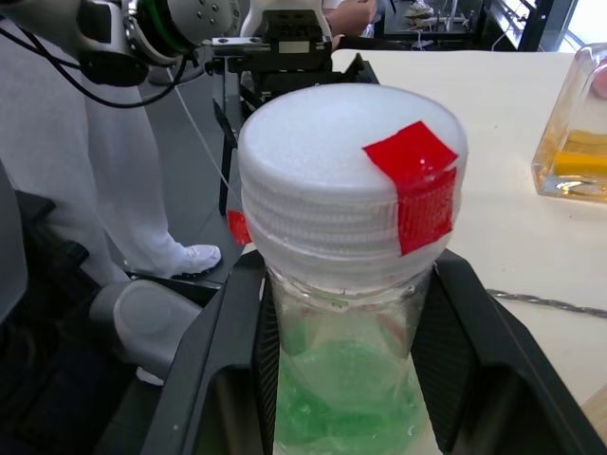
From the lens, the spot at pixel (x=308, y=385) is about 8.7 cm away.
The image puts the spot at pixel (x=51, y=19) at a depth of 26.9 cm.
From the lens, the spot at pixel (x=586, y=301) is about 25.3 cm away.
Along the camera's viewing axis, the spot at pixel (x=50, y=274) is 37.3 cm out.
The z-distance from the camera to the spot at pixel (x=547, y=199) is 33.6 cm.
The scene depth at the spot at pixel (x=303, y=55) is 21.0 cm.
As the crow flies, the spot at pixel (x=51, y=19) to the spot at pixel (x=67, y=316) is 27.1 cm.
